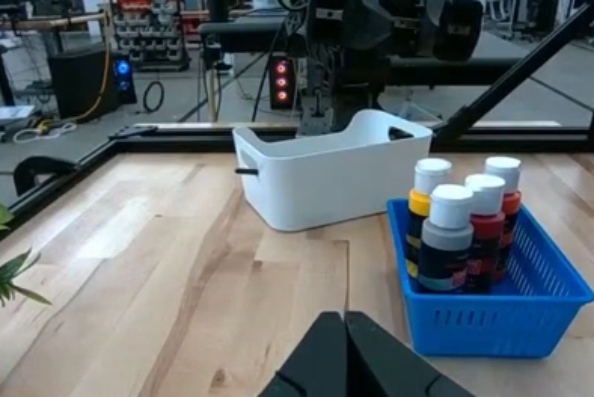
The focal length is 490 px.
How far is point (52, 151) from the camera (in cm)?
382.2
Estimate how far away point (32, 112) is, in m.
4.418
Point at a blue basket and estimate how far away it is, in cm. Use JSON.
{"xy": [507, 323], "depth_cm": 30.1}
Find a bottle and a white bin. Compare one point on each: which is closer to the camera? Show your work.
Bottle: pixel (447, 233), depth: about 32.2 cm
White bin: pixel (329, 178), depth: about 48.4 cm
Depths: 32.2 < 48.4
Closer to the camera: bottle
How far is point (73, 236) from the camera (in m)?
0.510
